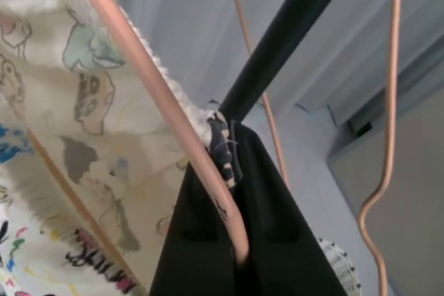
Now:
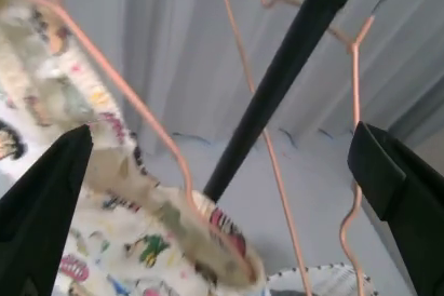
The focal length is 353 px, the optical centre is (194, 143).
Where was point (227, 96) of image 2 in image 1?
[205, 65]
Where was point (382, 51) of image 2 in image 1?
[367, 23]
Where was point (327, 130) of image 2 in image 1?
[305, 104]
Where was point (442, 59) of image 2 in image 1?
[424, 35]
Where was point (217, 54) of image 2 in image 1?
[197, 18]
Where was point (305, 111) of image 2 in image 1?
[284, 84]
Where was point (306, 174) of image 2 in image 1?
[282, 149]
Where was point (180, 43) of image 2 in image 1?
[158, 3]
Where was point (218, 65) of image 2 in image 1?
[198, 30]
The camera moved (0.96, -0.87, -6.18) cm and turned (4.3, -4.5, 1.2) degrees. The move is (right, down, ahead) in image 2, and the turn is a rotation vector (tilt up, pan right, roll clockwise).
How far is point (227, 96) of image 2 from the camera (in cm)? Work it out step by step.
Same point in image 1: (205, 65)
Lens distortion: small
Without the rotation = (205, 65) rotated by (-4.3, 4.5, -1.2) degrees = (231, 92)
Disparity in x = 231 - 227 = 4 px, too small to triangulate
Estimated depth ~ 123.4 cm
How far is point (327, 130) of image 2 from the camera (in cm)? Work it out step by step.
Same point in image 1: (305, 104)
Lens distortion: small
Without the rotation = (305, 104) rotated by (-4.3, 4.5, -1.2) degrees = (335, 127)
Disparity in x = 335 - 327 = 8 px, too small to triangulate
Estimated depth ~ 159.6 cm
